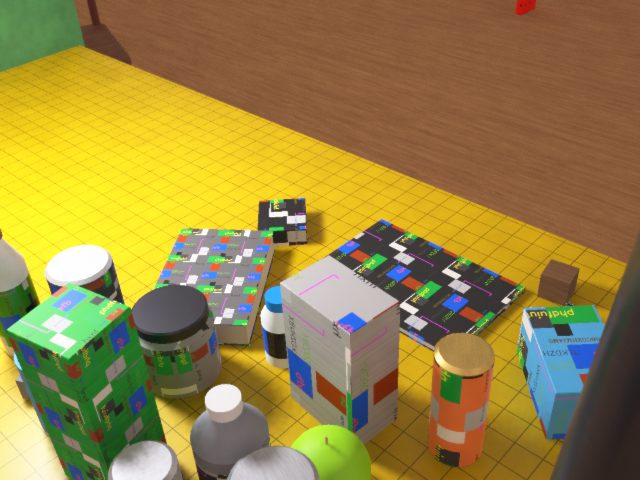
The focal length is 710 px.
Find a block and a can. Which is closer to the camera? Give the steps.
Block: pixel (558, 282), depth ≈ 85.0 cm
Can: pixel (459, 398), depth ≈ 62.3 cm
Depths: 62.3 < 85.0
Answer: can
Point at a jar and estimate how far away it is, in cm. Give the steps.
Pixel: (177, 340)
Edges: (165, 286), (193, 394)
Apparent size = sqrt((193 - 165)^2 + (394 - 286)^2) = 112 px
Real size ≈ 11.9 cm
Depth = focal length * real size / apparent size = 710 * 11.9 / 112 = 75.4 cm
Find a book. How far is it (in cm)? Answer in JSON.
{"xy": [428, 283], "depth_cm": 89.5}
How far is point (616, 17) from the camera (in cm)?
361.8
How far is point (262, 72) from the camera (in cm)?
324.6
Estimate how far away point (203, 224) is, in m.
1.042
